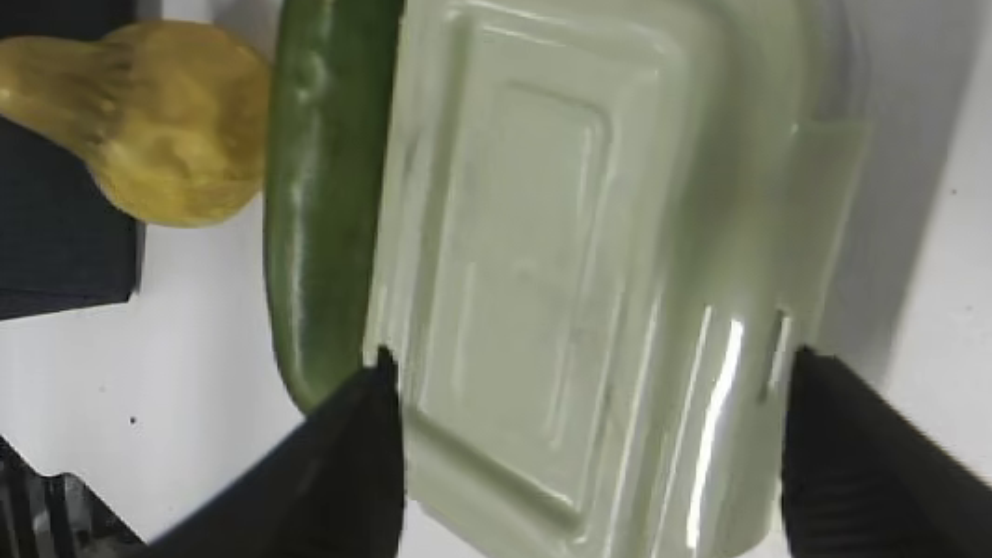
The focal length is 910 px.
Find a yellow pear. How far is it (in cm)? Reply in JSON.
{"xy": [159, 105], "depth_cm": 28.6}
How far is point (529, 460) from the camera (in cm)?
18.6
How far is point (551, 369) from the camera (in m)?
0.179
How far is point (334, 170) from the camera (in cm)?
25.4
